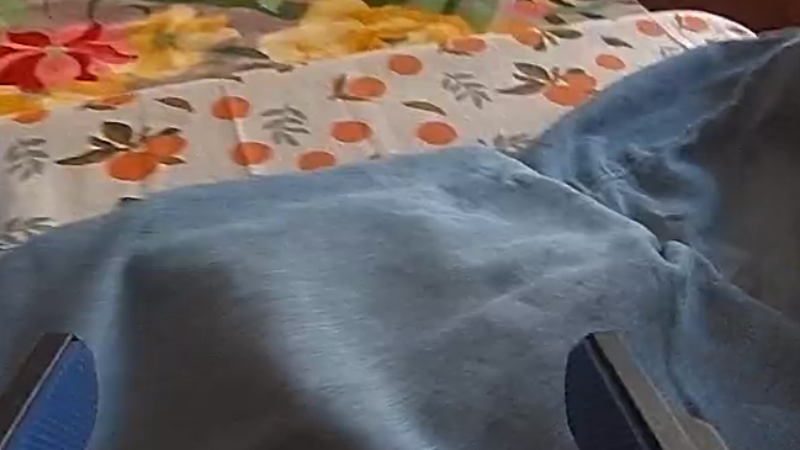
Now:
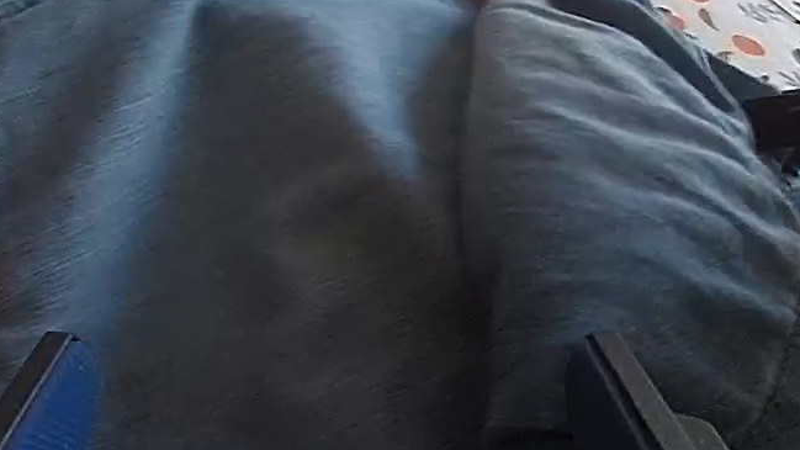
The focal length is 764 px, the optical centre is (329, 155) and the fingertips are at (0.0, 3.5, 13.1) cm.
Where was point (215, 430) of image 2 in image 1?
out of view
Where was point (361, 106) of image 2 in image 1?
[293, 352]
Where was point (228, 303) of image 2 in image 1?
out of view
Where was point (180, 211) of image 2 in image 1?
out of view
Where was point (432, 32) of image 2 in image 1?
[374, 236]
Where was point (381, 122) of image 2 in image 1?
[317, 363]
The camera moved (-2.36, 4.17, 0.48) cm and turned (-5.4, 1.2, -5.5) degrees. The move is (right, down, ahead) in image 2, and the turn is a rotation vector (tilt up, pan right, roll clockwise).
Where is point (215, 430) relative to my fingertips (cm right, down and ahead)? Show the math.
In image 1: out of view, so can't triangulate
Depth ~ 13.8 cm
Right of the camera ~ -2.2 cm
Down from the camera ~ 5.3 cm
Offset = (right, down, depth) - fingertips = (-2.2, 5.3, 13.8) - (0.0, 3.5, 13.1) = (-2.2, 1.8, 0.7) cm
Between the fingers? no
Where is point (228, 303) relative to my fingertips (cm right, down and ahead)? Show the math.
In image 1: out of view, so can't triangulate
Depth ~ 15.6 cm
Right of the camera = (x - centre x) * depth / focal length = (228 - 329) * 15.6 / 764 = -2.1 cm
Down from the camera = (y - centre y) * depth / focal length = (303 - 155) * 15.6 / 764 = 3.0 cm
Offset = (right, down, depth) - fingertips = (-2.1, 3.0, 15.6) - (0.0, 3.5, 13.1) = (-2.1, -0.5, 2.5) cm
Between the fingers? no
